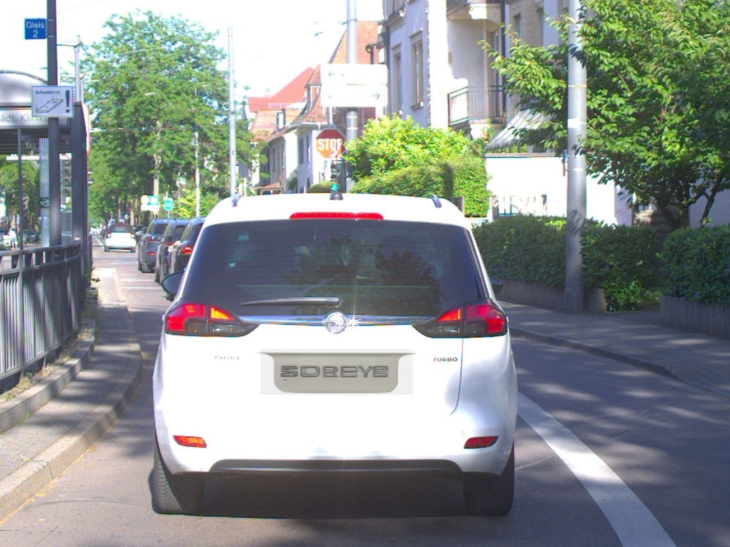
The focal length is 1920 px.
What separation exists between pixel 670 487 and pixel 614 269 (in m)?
16.8

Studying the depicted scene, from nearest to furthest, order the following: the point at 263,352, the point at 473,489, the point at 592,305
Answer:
the point at 263,352 < the point at 473,489 < the point at 592,305

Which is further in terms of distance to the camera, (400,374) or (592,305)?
(592,305)

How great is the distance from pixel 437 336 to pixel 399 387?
33 centimetres

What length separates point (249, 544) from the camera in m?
9.10

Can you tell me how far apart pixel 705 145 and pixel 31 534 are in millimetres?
20188

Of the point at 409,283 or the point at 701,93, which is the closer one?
the point at 409,283

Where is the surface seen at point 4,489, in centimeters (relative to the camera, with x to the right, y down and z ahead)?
(-183, 109, 979)

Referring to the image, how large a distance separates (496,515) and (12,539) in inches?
92.2

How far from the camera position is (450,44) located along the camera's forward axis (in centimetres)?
6027

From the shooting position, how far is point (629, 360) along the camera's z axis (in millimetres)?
20793

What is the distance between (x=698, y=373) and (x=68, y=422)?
751 cm

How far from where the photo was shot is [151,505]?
33.7ft

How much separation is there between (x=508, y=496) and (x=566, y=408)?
6205 millimetres

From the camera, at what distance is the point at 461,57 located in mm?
60260

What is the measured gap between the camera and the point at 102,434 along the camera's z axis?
490 inches

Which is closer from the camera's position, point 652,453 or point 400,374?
point 400,374

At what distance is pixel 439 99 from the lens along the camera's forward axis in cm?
6245

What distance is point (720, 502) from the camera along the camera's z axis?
10470mm

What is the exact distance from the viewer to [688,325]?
24260 mm

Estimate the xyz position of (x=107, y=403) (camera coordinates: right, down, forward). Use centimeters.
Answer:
(-192, 96, 1434)

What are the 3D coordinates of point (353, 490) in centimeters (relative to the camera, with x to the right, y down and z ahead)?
(-6, 109, 974)

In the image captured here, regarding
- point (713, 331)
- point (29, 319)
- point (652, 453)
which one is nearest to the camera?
point (652, 453)
